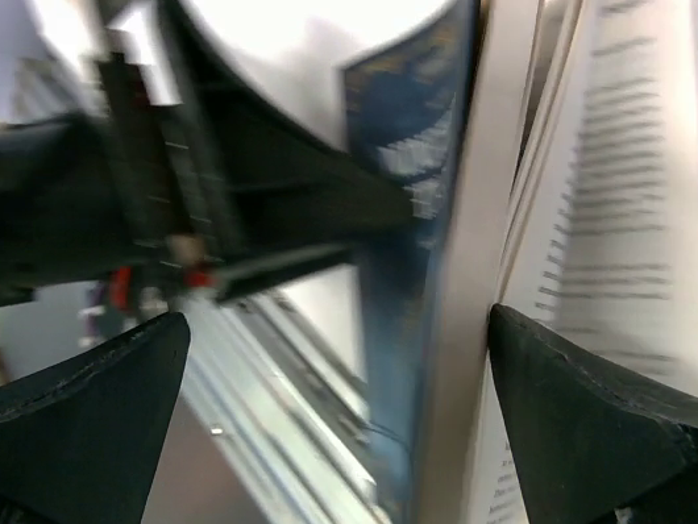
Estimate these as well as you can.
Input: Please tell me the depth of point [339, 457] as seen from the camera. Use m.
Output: I'd say 0.284 metres.
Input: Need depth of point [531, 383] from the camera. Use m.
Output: Around 0.113 metres.
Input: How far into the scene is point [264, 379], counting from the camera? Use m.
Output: 0.323 metres, roughly.
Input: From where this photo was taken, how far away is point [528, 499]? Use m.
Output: I'd estimate 0.116 metres.
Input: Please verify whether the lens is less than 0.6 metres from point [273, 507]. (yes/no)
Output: yes
